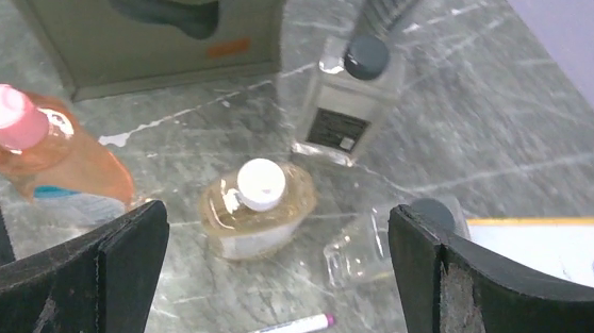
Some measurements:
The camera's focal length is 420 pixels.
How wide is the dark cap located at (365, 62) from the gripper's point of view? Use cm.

About 3.2 centimetres across.

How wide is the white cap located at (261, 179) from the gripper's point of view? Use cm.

About 3.1 centimetres across.

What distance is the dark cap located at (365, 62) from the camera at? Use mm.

Somewhere near 320 millimetres.

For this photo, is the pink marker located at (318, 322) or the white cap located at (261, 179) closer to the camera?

Closer: the white cap

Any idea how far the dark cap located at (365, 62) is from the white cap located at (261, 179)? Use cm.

Approximately 12.7 centimetres.

